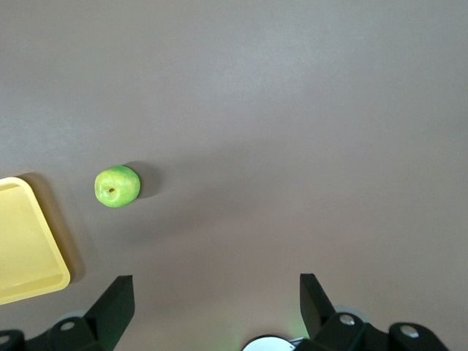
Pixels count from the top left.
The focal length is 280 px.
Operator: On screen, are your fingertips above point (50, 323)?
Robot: yes
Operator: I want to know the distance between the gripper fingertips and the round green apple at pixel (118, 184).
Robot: 0.413 m
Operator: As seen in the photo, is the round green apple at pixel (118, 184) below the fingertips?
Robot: no
